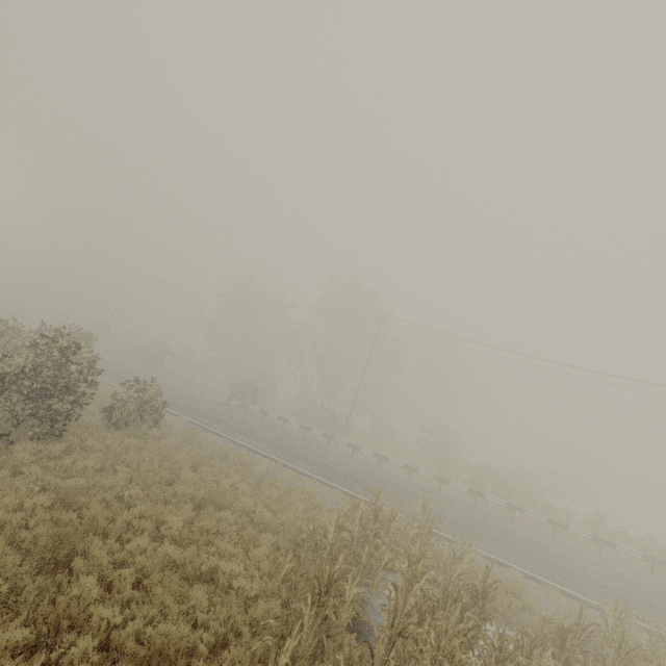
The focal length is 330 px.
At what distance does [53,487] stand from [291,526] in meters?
6.37

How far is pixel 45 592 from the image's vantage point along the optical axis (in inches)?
218

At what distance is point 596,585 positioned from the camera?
12.3 metres

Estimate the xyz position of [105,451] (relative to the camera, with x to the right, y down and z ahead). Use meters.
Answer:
(-8.05, 4.18, 11.79)

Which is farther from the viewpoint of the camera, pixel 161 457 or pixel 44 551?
pixel 161 457

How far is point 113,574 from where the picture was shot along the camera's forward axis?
6234mm

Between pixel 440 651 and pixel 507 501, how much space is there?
17.4 m

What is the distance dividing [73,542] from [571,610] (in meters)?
13.9

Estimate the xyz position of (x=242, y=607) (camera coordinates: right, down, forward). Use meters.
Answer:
(-1.73, 5.26, 6.39)

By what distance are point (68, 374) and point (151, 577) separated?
862cm

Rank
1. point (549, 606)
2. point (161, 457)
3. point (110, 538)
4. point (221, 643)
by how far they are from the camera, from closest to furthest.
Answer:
point (221, 643)
point (110, 538)
point (549, 606)
point (161, 457)

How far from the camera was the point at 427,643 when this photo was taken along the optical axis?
6.51 metres

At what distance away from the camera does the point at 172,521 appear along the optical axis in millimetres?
8562

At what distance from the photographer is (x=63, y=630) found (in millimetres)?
4898

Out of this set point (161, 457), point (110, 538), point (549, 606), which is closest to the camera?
point (110, 538)

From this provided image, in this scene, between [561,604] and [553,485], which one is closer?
[561,604]

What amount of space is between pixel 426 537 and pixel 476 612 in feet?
11.4

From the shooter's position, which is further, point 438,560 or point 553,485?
point 553,485

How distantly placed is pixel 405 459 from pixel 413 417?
1798 cm

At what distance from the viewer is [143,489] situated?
9.88 meters

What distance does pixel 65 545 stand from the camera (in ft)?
21.3
